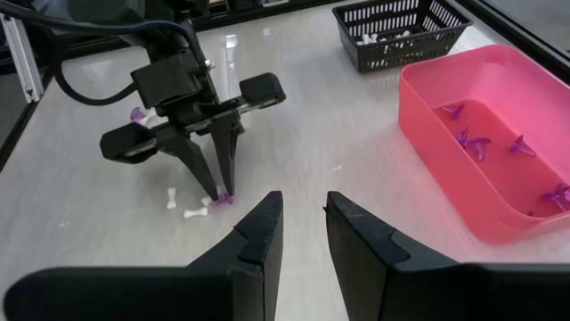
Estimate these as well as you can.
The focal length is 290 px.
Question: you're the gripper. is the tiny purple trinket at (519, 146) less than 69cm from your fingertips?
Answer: Yep

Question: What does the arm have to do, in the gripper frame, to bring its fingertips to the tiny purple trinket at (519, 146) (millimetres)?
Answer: 230mm right; 34mm down; 184mm forward

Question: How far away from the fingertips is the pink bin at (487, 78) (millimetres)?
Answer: 325mm

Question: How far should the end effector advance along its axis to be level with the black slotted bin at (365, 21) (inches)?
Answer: 15.2in

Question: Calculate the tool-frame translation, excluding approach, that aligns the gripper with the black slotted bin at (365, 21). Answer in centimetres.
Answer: 11.3cm right; 9.8cm up

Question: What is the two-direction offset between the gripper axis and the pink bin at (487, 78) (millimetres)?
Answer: 219mm right; 28mm up

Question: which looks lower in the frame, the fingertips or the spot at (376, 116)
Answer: The fingertips

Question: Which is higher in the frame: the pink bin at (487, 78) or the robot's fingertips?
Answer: The pink bin at (487, 78)

